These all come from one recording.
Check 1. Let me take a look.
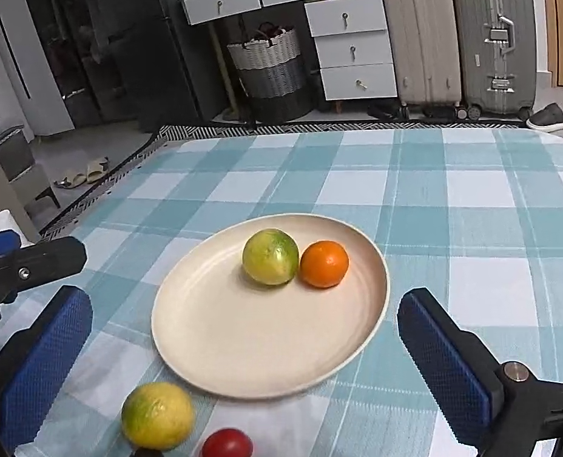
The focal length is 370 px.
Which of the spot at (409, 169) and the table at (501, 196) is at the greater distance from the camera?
The spot at (409, 169) is farther.
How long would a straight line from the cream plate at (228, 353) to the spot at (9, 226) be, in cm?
Best guess: 49.5 centimeters.
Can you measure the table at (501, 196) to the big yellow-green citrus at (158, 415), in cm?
Roughly 37.3 centimeters in a straight line.
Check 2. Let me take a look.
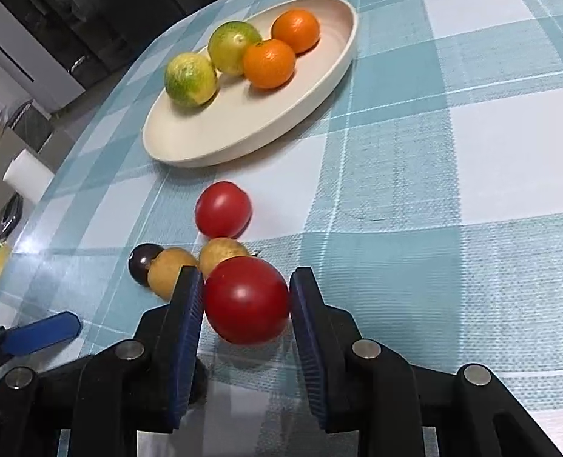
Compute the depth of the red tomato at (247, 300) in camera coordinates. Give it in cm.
The depth is 10.9 centimeters.
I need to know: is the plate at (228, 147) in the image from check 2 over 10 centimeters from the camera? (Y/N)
Y
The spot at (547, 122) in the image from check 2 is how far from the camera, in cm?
Depth: 13.9 centimeters.
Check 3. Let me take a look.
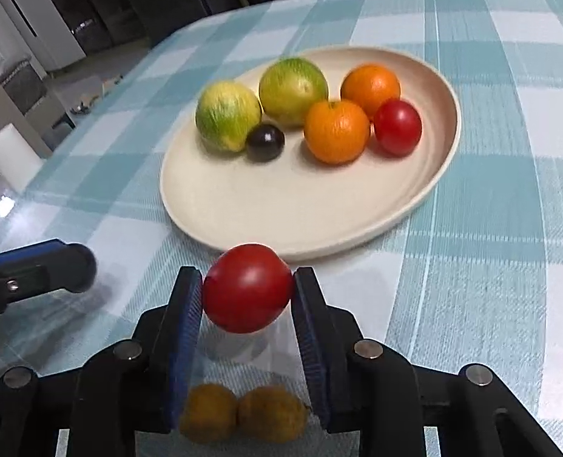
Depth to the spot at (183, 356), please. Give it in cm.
Roughly 8.4 centimeters.
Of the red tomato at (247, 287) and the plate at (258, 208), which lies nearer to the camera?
I'd say the red tomato.
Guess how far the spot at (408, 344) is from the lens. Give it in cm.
Estimated at 14.9 centimeters.
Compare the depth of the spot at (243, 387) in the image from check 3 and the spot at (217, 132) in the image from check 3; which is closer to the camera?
It's the spot at (243, 387) in the image from check 3.
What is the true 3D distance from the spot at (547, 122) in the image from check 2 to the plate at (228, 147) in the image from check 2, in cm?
Approximately 17.6 centimeters.
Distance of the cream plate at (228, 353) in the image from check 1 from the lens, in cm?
That's 27.6 centimeters.
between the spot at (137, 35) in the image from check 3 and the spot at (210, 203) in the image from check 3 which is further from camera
It would be the spot at (137, 35) in the image from check 3.
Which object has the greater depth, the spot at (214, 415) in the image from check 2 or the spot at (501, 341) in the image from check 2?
My answer is the spot at (214, 415) in the image from check 2.
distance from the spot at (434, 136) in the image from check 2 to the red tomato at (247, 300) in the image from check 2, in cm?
Approximately 12.7 centimeters.
